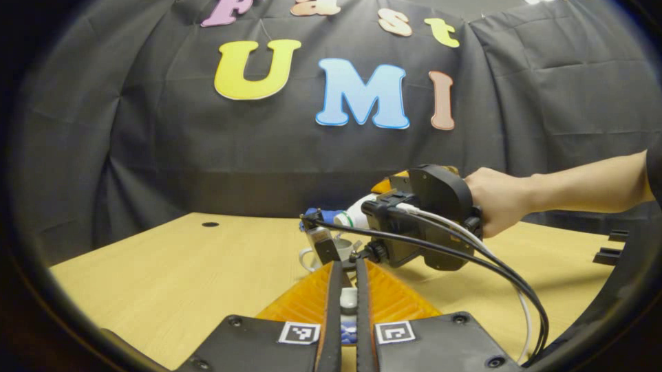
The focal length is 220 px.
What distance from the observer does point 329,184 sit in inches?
32.37

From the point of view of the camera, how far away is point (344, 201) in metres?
0.839

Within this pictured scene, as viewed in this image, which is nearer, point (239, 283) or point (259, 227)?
point (239, 283)

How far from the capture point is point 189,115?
72.6 centimetres

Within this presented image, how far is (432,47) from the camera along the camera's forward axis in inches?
32.92

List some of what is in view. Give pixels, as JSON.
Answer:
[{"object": "teapot lid", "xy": [348, 301]}]

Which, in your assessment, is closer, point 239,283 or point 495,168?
point 239,283

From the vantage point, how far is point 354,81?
793mm

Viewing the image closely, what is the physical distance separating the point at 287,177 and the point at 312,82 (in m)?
0.436

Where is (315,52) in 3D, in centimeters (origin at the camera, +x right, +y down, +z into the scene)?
(-7.6, -64.2, 77.6)

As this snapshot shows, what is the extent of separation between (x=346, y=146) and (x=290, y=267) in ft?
1.816

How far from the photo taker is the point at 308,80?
0.777 metres

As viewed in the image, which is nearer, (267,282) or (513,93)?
(267,282)

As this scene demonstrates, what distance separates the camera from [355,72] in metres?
0.791

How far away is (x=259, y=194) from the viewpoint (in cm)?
80.3

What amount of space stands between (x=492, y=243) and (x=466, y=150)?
61.7cm

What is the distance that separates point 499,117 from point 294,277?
1.188m

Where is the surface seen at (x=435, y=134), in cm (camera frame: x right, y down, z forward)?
(45.7, -25.2, 86.1)
